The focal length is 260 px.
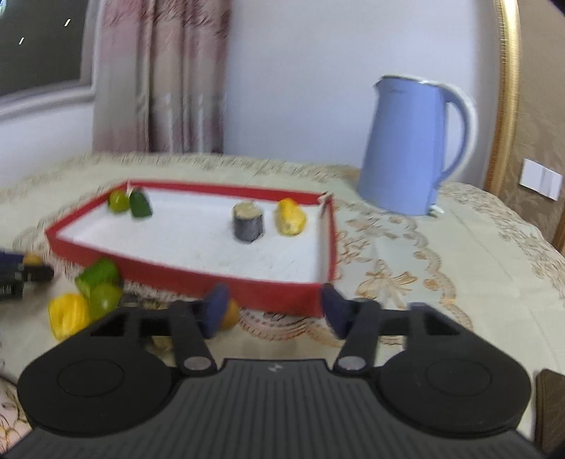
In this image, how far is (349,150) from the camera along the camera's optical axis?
45.02 inches

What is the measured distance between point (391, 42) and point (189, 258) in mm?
1167

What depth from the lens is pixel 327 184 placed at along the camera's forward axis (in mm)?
510

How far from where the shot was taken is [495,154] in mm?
598

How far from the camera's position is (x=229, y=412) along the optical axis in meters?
0.041

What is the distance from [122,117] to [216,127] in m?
0.555

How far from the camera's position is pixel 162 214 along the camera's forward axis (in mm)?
349

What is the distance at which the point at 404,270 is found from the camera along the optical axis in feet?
0.864

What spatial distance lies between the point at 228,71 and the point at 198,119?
0.364m

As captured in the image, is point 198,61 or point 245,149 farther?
point 245,149

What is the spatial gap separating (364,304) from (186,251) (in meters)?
0.226

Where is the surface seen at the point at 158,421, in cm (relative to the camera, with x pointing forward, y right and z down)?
(3.6, -2.2, 3.8)

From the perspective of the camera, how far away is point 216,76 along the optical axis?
118.3 centimetres

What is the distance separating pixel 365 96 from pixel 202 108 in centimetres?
75.3

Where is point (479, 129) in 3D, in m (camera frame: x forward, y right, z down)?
(0.696, 0.746, -0.345)

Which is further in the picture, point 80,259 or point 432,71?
point 432,71

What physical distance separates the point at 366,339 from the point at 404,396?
0.026m

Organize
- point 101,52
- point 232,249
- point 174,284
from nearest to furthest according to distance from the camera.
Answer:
point 174,284 → point 232,249 → point 101,52

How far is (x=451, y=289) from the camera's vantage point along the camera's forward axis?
233 millimetres

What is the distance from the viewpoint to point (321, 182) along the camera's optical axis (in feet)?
1.705

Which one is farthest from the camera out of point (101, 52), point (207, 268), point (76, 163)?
point (101, 52)

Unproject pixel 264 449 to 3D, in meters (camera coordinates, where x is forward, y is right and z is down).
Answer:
(0.033, -0.002, 0.039)

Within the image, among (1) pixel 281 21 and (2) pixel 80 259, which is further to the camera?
(1) pixel 281 21
